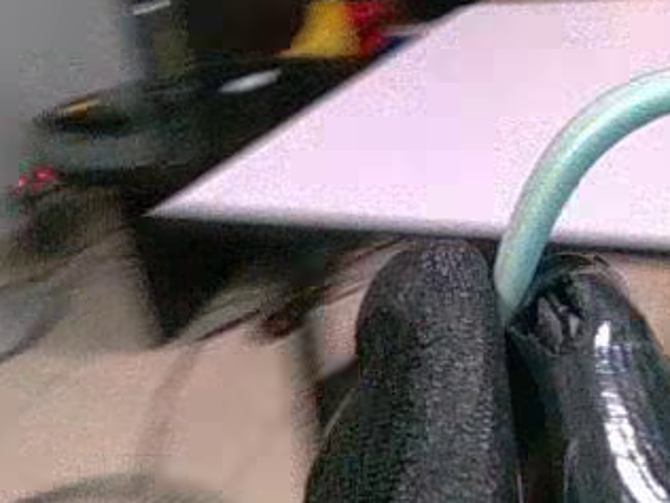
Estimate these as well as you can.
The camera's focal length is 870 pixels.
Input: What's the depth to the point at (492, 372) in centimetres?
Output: 6.9 cm
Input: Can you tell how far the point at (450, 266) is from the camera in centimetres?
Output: 8.0 cm
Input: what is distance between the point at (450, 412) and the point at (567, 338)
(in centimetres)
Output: 1.5 cm
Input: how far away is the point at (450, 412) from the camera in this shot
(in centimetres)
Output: 6.4 cm
